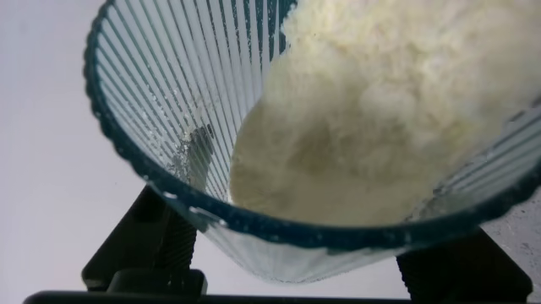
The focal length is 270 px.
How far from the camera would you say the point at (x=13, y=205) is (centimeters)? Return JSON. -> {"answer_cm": 32}
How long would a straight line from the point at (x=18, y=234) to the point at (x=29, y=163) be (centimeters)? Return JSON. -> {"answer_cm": 9}
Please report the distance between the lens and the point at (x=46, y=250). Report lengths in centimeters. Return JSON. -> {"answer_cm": 32}
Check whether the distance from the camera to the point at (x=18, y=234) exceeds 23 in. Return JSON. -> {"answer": false}
